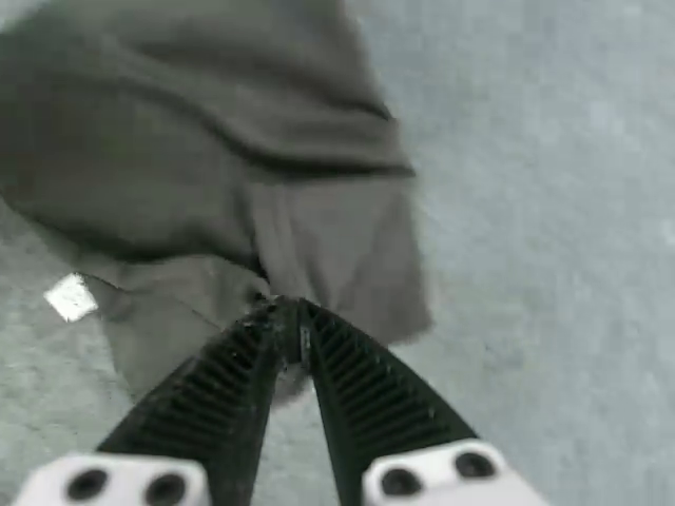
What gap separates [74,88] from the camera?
0.187 m

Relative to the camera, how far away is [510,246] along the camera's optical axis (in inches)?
9.81

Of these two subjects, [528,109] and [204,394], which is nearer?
[204,394]

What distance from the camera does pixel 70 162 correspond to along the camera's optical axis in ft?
0.642

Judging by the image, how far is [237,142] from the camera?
8.02 inches

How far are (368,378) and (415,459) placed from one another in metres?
0.025

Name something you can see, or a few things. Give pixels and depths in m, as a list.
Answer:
- olive shirt [211,137]: 0.202 m

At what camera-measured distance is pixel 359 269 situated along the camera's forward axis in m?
0.227

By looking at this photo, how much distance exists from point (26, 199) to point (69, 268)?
0.033 m

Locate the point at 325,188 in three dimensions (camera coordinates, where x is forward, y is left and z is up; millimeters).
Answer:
(215, 3, 26)

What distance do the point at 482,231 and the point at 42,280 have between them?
0.686 ft

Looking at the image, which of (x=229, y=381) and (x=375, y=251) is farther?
(x=375, y=251)

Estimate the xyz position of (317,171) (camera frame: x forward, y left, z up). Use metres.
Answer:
(0.214, 0.006, 0.034)

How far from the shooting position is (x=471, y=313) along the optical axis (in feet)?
0.845

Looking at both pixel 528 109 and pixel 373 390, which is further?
pixel 528 109

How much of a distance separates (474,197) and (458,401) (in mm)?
119

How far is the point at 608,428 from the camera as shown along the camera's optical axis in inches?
11.86

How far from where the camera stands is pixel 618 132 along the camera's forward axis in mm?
240
